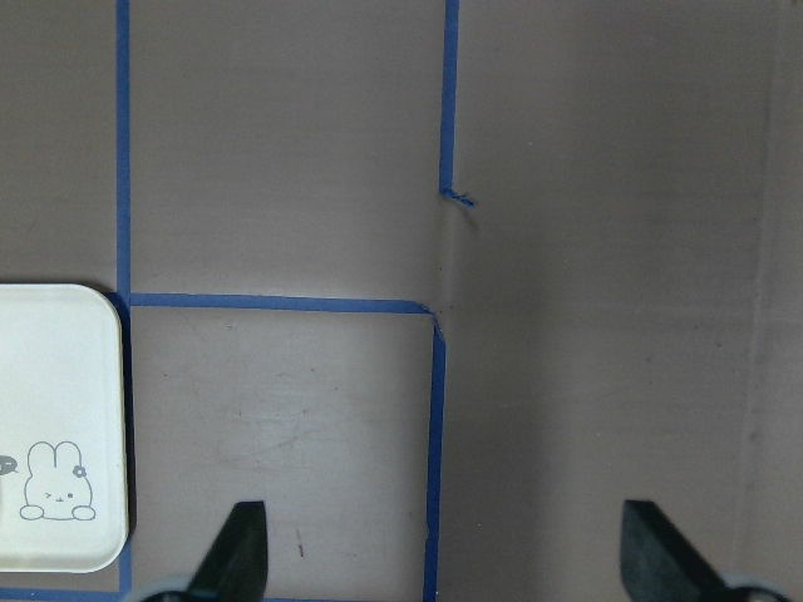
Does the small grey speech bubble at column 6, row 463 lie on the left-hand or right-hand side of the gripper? Left.
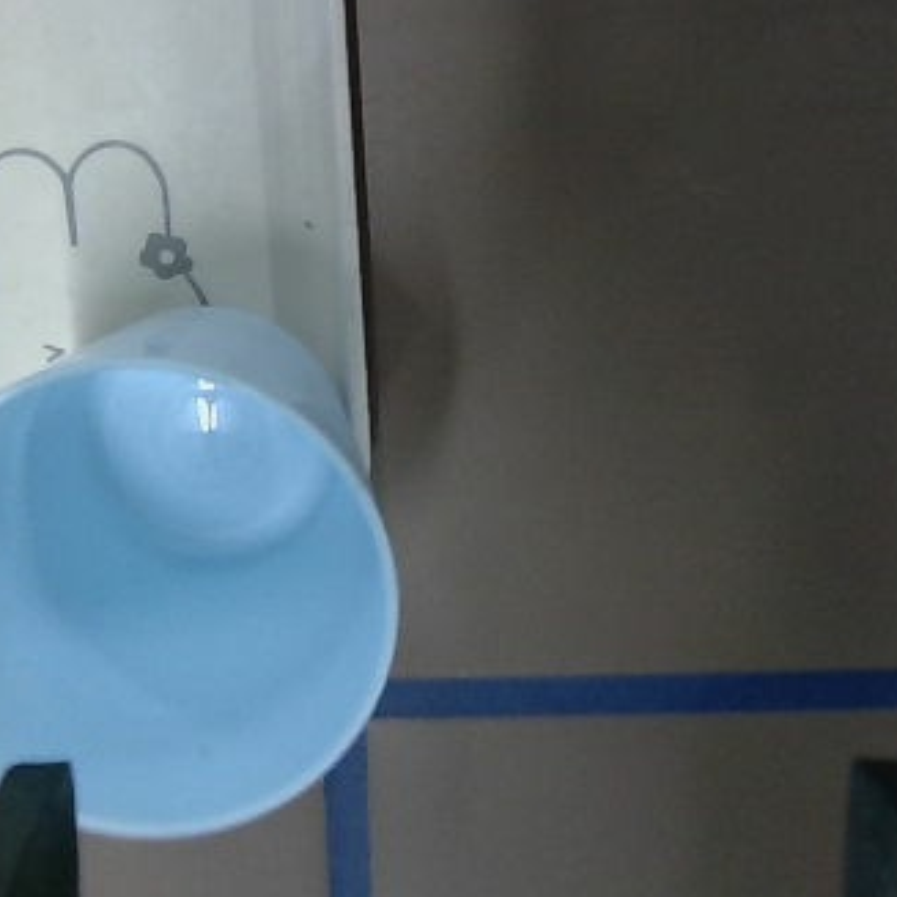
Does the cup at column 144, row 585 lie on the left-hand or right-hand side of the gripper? Left.
